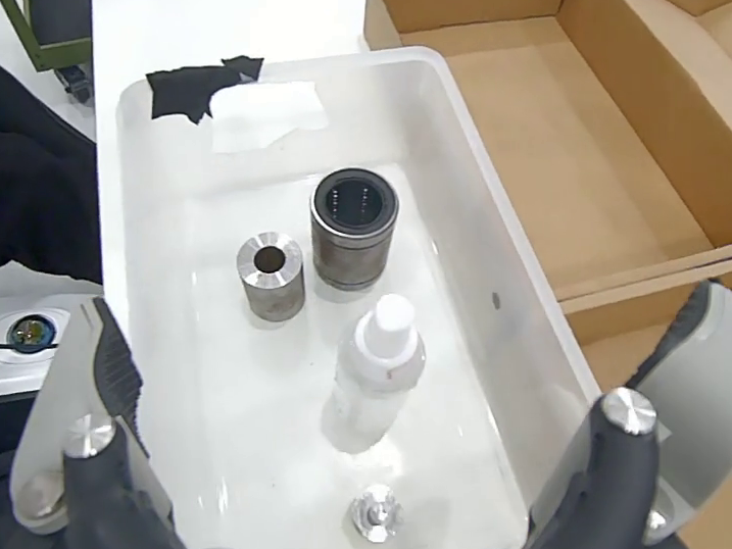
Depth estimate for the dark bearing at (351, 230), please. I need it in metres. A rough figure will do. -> 0.27
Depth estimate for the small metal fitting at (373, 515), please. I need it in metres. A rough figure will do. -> 0.27
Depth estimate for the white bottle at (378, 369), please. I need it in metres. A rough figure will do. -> 0.20
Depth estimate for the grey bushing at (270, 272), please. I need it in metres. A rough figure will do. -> 0.29
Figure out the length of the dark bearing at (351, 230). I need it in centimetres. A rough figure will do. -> 8
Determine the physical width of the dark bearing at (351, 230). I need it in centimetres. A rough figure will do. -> 5
